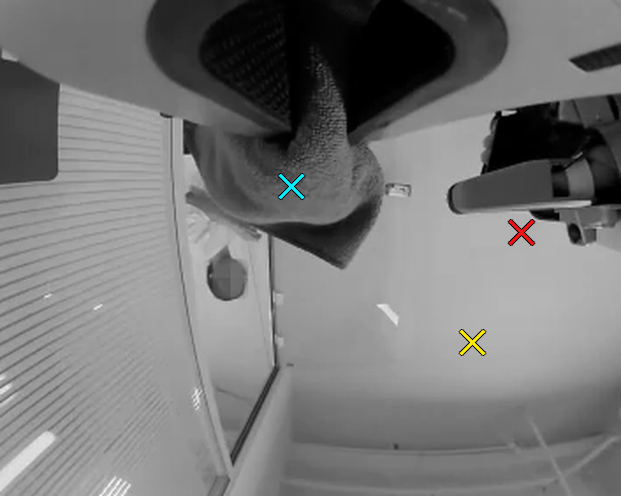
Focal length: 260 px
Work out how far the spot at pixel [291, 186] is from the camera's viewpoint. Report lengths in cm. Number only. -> 11
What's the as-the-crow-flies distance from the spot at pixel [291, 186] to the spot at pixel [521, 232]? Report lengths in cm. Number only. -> 231
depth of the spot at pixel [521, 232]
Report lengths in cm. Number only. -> 173
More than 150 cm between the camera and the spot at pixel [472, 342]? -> yes
